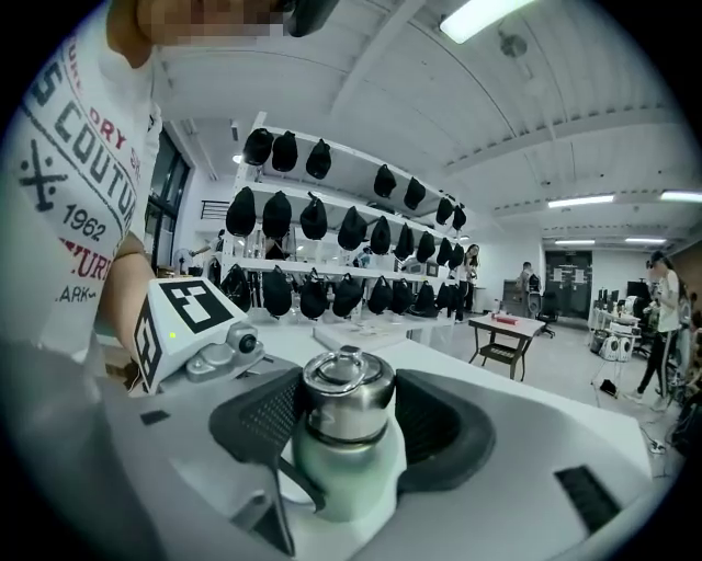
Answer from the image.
<question>Tell me if pixel 365,339 is nearer to the camera than 27 cm. True or false?</question>
<answer>false</answer>
<question>Can you tell how far pixel 337,221 is from the camera? Use cm.</question>
<answer>129.4</answer>
<question>Along the viewing direction, how far away is pixel 252,184? Use cm.</question>
<answer>73.5</answer>
<question>What is the distance between the camera and pixel 411,181? Use cm.</question>
<answer>114.9</answer>
<question>Distance of pixel 331,173 from the lens? Use cm.</question>
<answer>122.3</answer>
<question>camera-to-pixel 248,202 minus camera-to-pixel 327,370? Use cm.</question>
<answer>58.8</answer>
